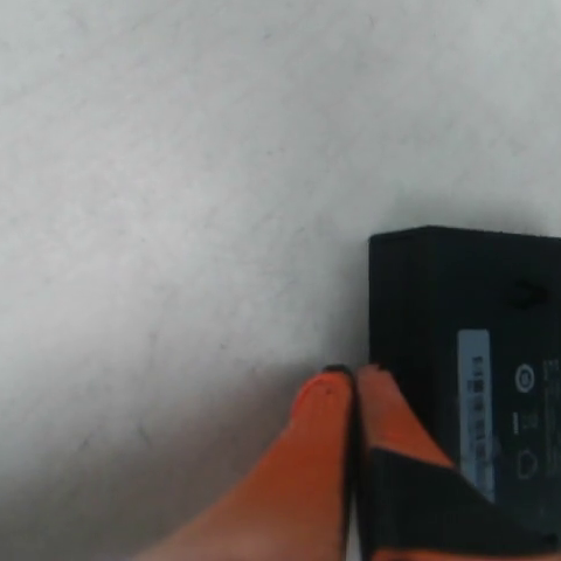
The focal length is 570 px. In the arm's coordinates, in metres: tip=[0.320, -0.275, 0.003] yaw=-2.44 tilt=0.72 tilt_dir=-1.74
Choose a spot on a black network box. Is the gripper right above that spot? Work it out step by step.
Black network box: pixel (494, 352)
Spot straight below the gripper: (359, 407)
Offset right in the picture ~ 0.017 m
Offset up in the picture ~ 0.013 m
Picture right, in the arm's axes = (cos(yaw), sin(yaw)) = (cos(-2.44), sin(-2.44)) = (-0.764, -0.645)
Picture up, in the arm's axes = (-sin(yaw), cos(yaw)) = (0.645, -0.764)
Move = offset right * picture right + offset up * picture up = 0.017 * (-0.764, -0.645) + 0.013 * (0.645, -0.764) = (-0.005, -0.021) m
Goal = tip + move = (0.320, -0.275) + (-0.005, -0.021) = (0.315, -0.296) m
Distance to move = sqrt((-0.005)**2 + (-0.021)**2) = 0.022 m
Lined up (within 0.02 m)? 0.022 >= 0.02, so no
